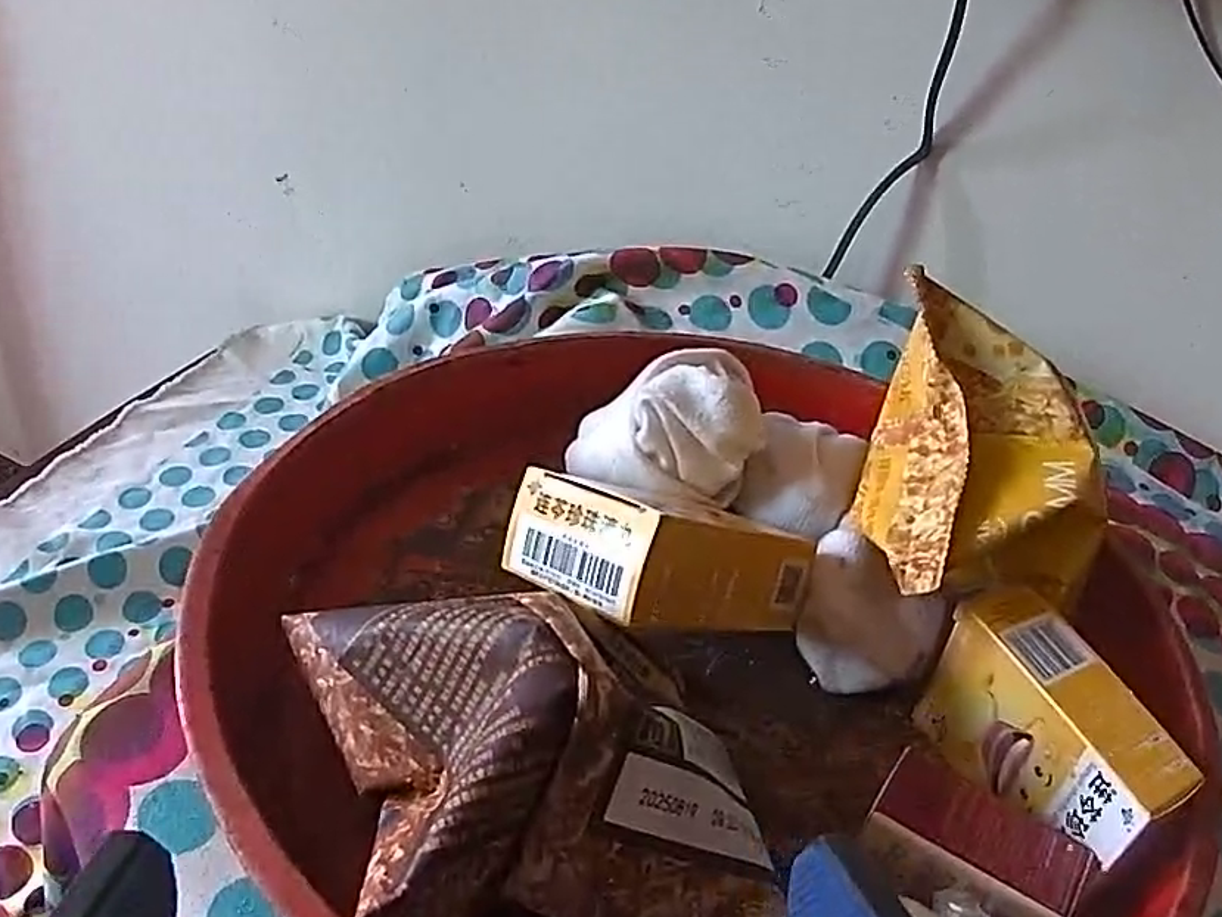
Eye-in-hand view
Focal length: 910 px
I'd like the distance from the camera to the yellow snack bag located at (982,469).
24.4 centimeters
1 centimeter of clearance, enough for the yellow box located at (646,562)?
no
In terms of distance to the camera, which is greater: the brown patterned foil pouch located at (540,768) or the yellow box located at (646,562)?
the yellow box
